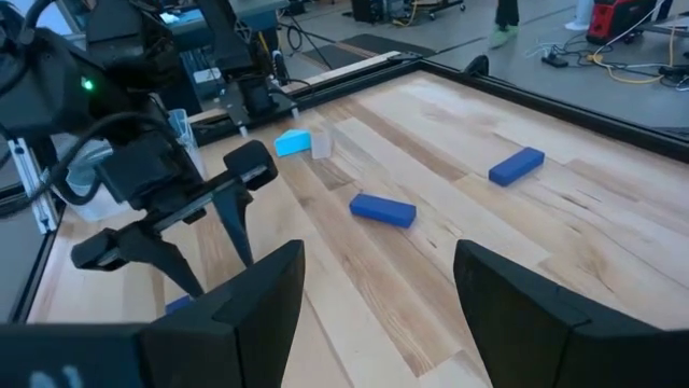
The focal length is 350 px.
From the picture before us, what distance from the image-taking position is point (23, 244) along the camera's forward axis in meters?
0.488

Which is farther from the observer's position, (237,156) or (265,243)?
(265,243)

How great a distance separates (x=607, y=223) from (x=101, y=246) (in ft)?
1.539

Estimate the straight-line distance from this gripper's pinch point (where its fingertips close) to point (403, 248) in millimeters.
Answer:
267

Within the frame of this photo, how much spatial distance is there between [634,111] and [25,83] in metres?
2.856

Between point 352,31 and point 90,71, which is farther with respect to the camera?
point 352,31

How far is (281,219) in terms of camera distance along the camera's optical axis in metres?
0.441

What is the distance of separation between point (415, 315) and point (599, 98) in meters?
2.800

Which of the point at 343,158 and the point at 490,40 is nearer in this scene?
the point at 343,158

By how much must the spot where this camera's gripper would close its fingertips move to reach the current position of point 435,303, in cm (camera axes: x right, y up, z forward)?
(6.6, -7.7, 20.2)

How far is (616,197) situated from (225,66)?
0.590 metres

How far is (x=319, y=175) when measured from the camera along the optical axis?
20.10 inches

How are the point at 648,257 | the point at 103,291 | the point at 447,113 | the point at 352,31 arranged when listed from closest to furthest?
the point at 648,257 < the point at 103,291 < the point at 447,113 < the point at 352,31

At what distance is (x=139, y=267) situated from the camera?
16.23 inches

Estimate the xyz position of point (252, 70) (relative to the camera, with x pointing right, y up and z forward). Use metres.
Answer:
(-0.170, 0.218, 0.612)

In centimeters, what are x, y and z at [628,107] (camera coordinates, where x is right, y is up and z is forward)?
(181.0, 57.3, 226.0)

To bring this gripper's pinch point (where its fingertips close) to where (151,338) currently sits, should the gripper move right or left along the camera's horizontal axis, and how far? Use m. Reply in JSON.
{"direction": "left", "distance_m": 0.031}

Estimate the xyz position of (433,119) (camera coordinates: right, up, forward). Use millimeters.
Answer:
(140, 128, 590)

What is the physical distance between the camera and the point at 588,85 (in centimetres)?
258.5

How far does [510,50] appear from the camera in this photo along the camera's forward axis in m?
3.396

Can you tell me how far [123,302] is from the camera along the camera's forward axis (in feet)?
1.221

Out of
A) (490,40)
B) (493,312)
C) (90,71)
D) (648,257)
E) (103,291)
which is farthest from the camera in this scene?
(490,40)

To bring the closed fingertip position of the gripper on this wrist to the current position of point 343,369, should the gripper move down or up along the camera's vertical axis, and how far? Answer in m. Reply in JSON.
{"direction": "down", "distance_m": 0.119}

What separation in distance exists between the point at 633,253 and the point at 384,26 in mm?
5054

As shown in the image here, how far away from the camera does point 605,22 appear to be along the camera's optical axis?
3039 mm

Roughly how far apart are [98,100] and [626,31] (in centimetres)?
404.3

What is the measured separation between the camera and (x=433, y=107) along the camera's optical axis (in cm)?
62.8
